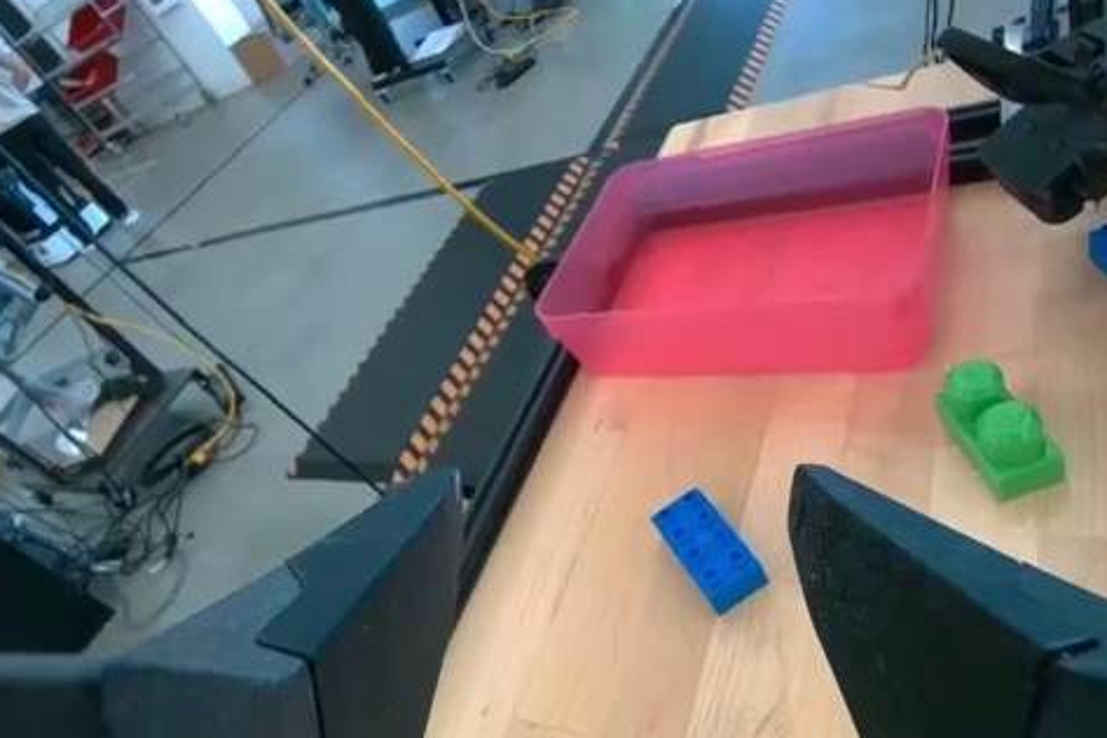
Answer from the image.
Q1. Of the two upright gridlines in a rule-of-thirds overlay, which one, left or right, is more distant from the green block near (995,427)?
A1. left

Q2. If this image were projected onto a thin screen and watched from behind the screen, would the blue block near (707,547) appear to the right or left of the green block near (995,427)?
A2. right

